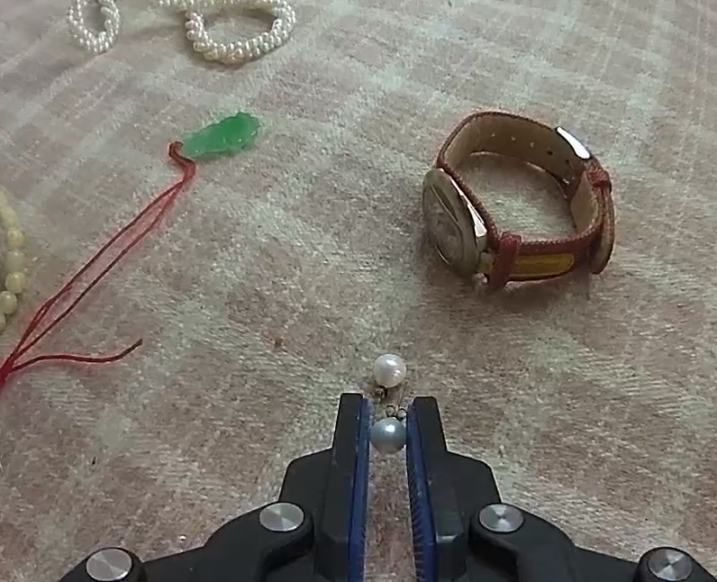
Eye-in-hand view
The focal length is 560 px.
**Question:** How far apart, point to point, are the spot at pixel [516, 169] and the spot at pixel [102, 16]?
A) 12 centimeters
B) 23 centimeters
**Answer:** B) 23 centimeters

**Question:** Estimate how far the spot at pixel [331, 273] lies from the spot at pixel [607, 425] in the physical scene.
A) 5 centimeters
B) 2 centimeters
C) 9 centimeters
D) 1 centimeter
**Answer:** C) 9 centimeters

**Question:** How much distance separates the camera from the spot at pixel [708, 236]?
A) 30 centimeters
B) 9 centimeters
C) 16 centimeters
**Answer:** C) 16 centimeters

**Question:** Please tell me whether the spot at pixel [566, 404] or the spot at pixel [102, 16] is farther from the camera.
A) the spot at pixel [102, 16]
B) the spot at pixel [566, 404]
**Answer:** A) the spot at pixel [102, 16]

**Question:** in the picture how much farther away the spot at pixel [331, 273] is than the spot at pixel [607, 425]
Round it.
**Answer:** 3 centimeters.

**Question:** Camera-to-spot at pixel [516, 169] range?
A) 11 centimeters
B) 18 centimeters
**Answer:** B) 18 centimeters

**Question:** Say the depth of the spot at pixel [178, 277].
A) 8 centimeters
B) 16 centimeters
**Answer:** B) 16 centimeters

